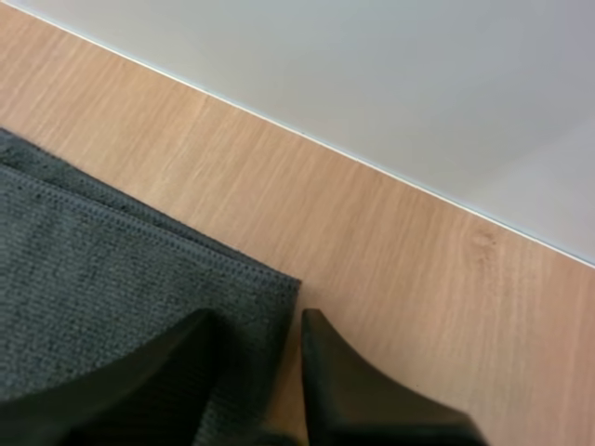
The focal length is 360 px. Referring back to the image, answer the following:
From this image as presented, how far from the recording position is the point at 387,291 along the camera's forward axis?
131mm

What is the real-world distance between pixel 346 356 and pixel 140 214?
0.318ft

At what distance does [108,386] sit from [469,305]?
11.7cm

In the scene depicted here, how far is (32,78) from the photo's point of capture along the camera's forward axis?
0.514ft

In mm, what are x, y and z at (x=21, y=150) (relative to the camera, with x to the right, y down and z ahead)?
(-112, -30, 142)

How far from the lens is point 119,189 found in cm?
14.1

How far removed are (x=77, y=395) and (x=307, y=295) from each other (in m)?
0.079

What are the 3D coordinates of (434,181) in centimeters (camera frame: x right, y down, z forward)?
(5.2, -1.7, 14.0)

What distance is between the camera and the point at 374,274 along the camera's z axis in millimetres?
133

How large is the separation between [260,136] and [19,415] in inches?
4.72

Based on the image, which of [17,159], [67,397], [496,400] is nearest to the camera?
[67,397]

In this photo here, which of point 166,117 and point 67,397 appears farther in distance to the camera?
point 166,117

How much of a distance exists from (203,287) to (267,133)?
69mm

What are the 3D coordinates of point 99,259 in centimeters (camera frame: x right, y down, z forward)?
(-7.3, 1.2, 13.0)

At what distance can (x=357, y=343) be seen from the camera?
125 millimetres

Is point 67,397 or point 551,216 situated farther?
point 551,216

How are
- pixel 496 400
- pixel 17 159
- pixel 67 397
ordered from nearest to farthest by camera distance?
1. pixel 67 397
2. pixel 496 400
3. pixel 17 159

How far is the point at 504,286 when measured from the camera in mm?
133

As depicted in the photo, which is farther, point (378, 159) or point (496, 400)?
point (378, 159)

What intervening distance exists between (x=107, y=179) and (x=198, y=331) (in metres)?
0.079

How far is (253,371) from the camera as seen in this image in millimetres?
117

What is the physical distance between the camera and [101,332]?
11.8cm

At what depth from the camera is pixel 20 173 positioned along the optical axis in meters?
0.138
